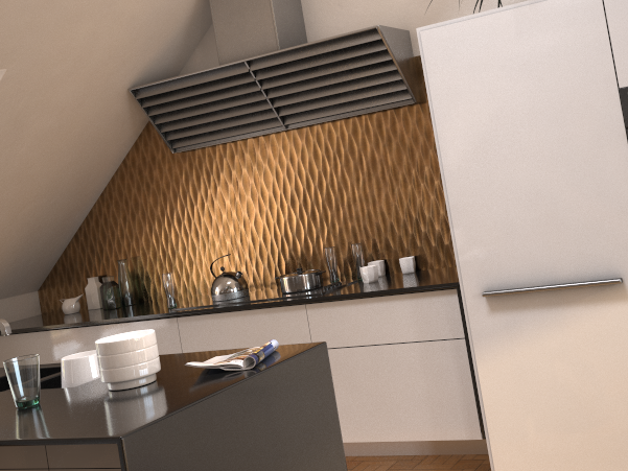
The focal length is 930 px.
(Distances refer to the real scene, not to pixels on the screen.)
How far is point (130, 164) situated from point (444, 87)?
2.46m

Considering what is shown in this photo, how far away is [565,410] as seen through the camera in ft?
11.9

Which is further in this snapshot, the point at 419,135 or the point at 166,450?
the point at 419,135

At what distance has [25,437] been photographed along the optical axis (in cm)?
238

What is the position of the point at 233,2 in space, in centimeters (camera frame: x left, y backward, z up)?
(42, -470, 120)

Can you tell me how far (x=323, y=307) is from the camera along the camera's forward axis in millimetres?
4315

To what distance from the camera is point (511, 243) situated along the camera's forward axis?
12.0 ft

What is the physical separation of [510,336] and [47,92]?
2519 millimetres

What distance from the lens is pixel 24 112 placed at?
4546 millimetres

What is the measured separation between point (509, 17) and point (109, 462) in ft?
7.12

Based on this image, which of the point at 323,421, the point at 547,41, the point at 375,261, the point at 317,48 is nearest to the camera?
the point at 323,421

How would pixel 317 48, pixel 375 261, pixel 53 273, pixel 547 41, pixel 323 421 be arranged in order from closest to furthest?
pixel 323 421 → pixel 547 41 → pixel 317 48 → pixel 375 261 → pixel 53 273

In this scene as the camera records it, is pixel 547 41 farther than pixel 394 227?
No

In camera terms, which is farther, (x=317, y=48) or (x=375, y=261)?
(x=375, y=261)

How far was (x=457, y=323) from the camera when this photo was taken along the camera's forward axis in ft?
13.1

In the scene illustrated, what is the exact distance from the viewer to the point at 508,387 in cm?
373

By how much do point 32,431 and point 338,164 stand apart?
2718 mm

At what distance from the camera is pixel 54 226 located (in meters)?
5.57

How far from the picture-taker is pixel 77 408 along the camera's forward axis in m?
2.63

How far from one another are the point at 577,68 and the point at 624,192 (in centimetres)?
50

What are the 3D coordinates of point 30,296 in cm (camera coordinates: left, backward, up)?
(179, -597, -38)

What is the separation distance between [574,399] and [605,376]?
0.52 ft

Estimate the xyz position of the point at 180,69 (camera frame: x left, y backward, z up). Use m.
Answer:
(0.77, -5.27, 0.95)
